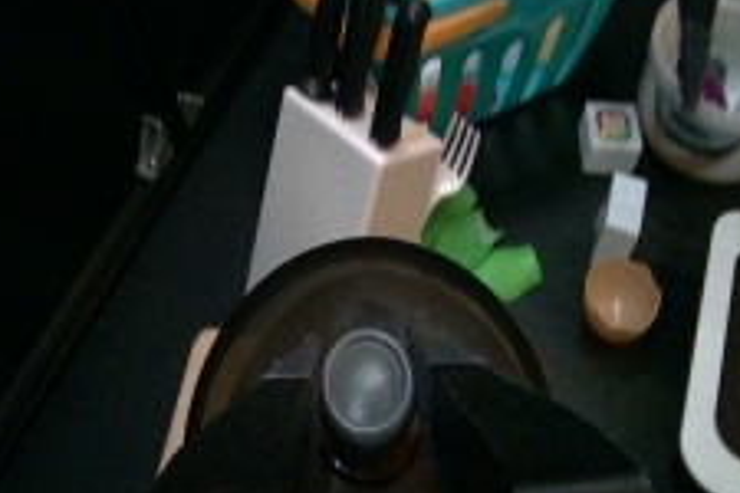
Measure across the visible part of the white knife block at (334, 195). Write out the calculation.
Actual span ≈ 9.2 cm
Endpoints: (269, 183), (424, 212)
Apparent span = sqrt((424 - 269)^2 + (212 - 183)^2) = 158 px
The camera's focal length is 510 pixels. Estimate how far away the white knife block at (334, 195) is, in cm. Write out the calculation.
Depth = focal length * actual span / apparent span = 510 * 9.2 / 158 = 29.7 cm
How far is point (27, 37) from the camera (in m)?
0.32
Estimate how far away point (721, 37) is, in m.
0.42
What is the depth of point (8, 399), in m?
0.36
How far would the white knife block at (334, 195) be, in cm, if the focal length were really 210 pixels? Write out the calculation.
Depth = focal length * actual span / apparent span = 210 * 9.2 / 158 = 12.2 cm
